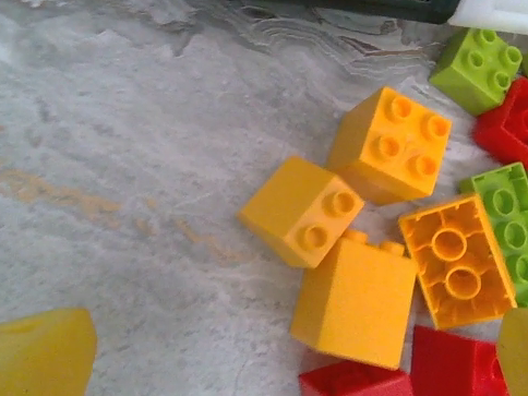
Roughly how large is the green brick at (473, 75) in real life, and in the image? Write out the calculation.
True size ≈ 3.5 cm
Edge pixels: (457, 102), (497, 36)
Apparent size = √((497 − 457)² + (102 − 36)²) = 77 px
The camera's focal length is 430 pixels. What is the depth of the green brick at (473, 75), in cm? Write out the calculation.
Distance = focal length × true size / apparent size = 430 × 3.5 / 77 = 19.5 cm
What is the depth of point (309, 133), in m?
0.188
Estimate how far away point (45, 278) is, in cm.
14.8
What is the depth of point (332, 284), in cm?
14.7
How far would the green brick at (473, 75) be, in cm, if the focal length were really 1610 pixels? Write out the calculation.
Distance = focal length × true size / apparent size = 1610 × 3.5 / 77 = 73.2 cm
